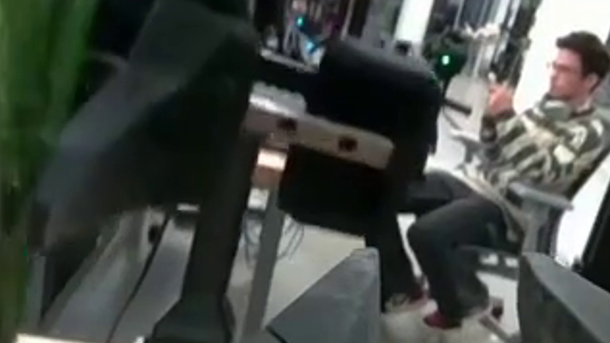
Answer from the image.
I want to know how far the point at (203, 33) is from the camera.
about 0.17 metres
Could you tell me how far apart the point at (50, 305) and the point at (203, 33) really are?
about 1.99 metres
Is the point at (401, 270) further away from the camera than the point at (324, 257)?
no
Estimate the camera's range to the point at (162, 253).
about 2.63 metres
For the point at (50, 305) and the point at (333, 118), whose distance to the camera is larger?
the point at (50, 305)
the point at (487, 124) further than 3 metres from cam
no
